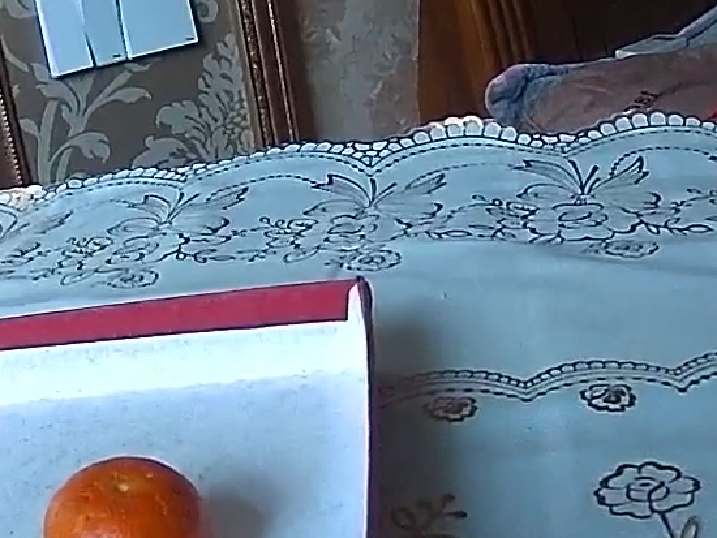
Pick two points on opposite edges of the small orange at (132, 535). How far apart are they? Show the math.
Physical size: about 4.2 cm
Edges: (43, 535), (207, 535)
Apparent size = 207 - 43 = 164 px
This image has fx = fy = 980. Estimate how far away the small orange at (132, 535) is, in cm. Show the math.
Distance = focal length * physical size / apparent size = 980 * 4.2 / 164 = 25.1 cm
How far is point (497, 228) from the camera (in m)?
0.472
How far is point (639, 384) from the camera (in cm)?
31.2
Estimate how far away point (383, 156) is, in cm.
59.1
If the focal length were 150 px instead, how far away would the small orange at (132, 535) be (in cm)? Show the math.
Distance = focal length * physical size / apparent size = 150 * 4.2 / 164 = 3.8 cm
